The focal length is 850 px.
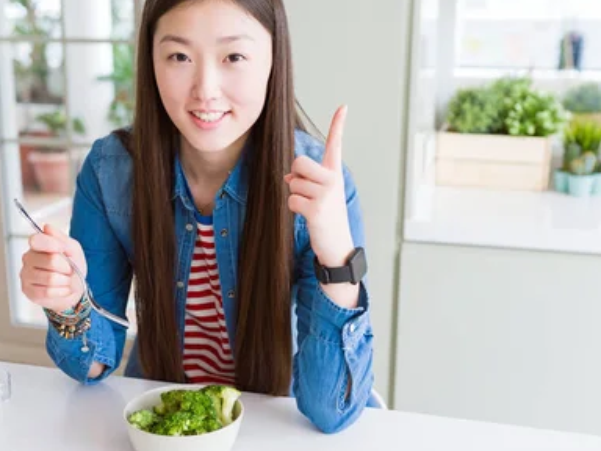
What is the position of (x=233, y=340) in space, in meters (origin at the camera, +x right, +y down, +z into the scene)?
(-0.11, 0.19, 1.36)

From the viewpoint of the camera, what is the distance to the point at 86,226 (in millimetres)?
1359

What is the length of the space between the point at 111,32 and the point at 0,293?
3.38 ft

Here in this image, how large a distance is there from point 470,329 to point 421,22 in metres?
0.77

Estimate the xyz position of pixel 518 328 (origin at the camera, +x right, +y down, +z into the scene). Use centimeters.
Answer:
(54, 25, 213)

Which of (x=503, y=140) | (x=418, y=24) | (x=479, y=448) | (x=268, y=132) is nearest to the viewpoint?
(x=479, y=448)

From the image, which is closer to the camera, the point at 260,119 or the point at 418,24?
the point at 260,119

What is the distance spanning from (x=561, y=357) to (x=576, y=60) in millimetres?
938

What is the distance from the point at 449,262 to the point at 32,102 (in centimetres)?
288

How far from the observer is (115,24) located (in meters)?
3.03

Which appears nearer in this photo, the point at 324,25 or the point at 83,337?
the point at 83,337

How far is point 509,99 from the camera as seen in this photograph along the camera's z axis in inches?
98.5

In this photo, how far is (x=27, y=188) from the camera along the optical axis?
416 cm

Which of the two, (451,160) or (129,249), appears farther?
(451,160)

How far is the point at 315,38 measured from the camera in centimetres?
217

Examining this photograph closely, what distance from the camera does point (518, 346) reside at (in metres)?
2.15

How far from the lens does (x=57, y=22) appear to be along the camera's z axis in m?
3.11

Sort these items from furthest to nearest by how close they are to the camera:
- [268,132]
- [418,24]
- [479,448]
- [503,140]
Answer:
[503,140] → [418,24] → [268,132] → [479,448]

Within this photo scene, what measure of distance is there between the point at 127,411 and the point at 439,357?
130 cm

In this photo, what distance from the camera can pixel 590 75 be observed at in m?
2.57

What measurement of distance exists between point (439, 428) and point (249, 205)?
44 cm

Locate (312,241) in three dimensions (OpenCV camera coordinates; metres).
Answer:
(0.02, 0.02, 1.12)

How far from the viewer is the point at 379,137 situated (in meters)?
2.18
